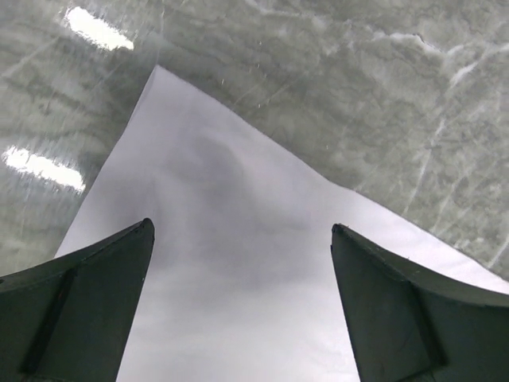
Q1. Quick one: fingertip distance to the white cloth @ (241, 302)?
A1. 2.7 in

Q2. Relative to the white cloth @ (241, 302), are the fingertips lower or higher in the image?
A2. higher

